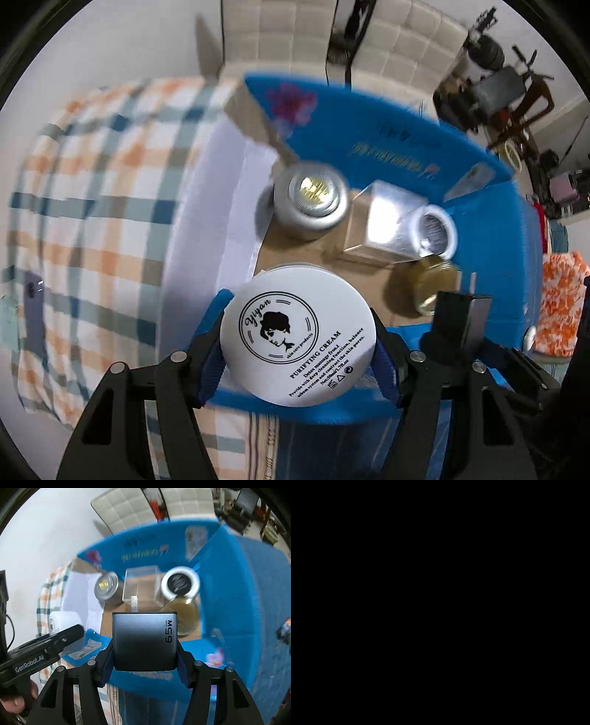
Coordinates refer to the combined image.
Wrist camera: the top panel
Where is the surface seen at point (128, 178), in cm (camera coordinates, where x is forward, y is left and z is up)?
(23.3, 22.8, 9.8)

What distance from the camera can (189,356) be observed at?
0.075 meters

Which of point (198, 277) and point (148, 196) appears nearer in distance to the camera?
point (198, 277)

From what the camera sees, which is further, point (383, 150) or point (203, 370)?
point (383, 150)

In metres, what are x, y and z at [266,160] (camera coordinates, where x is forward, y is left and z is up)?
(0.221, 0.032, 0.094)

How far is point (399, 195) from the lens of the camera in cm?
20.5

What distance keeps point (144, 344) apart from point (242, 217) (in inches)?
7.74

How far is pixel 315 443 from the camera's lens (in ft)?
0.709

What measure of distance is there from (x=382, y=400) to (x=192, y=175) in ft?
0.712

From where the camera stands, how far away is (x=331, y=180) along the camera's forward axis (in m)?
0.199

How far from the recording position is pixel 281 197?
0.636 feet

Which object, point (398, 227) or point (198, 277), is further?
point (398, 227)

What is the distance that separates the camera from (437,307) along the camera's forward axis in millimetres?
118

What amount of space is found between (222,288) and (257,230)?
71 millimetres

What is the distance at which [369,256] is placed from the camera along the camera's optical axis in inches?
9.25

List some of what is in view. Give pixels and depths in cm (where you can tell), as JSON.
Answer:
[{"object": "checked cloth", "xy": [92, 206]}, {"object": "silver tin", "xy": [311, 195], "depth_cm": 19.4}, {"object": "blue box", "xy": [402, 147], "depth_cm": 20.1}, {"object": "clear cube", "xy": [387, 221]}]

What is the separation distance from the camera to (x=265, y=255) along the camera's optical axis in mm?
240

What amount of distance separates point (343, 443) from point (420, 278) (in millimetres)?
242
